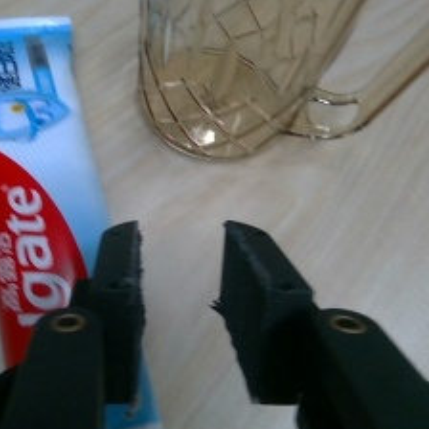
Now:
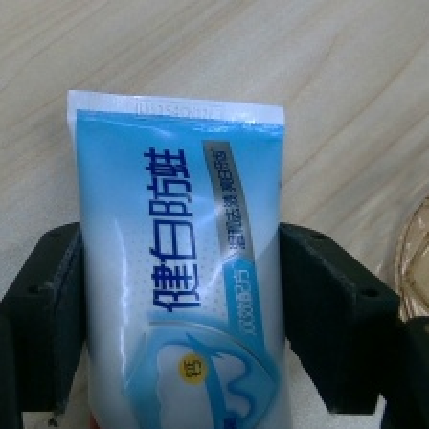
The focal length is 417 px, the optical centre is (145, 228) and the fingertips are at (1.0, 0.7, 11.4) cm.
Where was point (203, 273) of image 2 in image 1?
[22, 77]
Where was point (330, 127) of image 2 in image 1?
[107, 30]
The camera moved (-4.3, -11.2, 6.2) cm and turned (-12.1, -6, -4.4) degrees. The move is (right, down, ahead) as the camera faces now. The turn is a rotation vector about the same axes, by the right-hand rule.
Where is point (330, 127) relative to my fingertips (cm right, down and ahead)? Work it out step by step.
Match in image 1: (107, 30)
Lens distortion: small
Without the rotation = (107, 30) rotated by (12.1, 6, 4.4) degrees = (170, -92)
Parallax in y = -92 - 127 = -219 px
Pixels from centre = -92 - 228 = -320 px
Depth = (focal length * move down - pixels from centre * move ahead) / parallax = (417 * (-11.2) - (-320) * 6.2) / (-219) = (-4670.4 - (-1984)) / (-219) = -2686.4 / (-219) = 12.3 cm
Right of the camera = (x - centre x) * depth / focal length = (330 - 145) * 12.3 / 417 = 5.5 cm
Down from the camera = (y - centre y) * depth / focal length = (127 - 228) * 12.3 / 417 = -3.0 cm
From the fingertips = (right, down, depth) - fingertips = (5.5, -3.0, 12.3) - (1.0, 0.7, 11.4) = (4.5, -3.7, 0.9) cm
Would closing now pinch that exact spot? no
